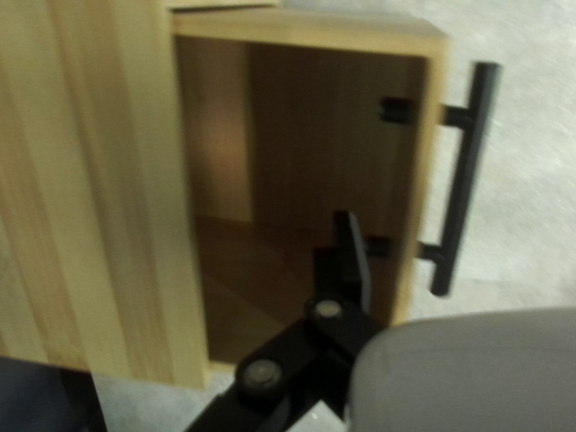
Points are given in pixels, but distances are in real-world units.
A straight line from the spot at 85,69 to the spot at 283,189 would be nineteen centimetres long.
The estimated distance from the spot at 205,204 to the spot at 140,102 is nineteen centimetres.
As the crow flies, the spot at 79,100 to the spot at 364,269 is eleven centimetres.
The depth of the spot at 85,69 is fifteen centimetres.
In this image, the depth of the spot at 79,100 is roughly fifteen centimetres.
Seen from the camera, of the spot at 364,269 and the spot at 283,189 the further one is the spot at 283,189.
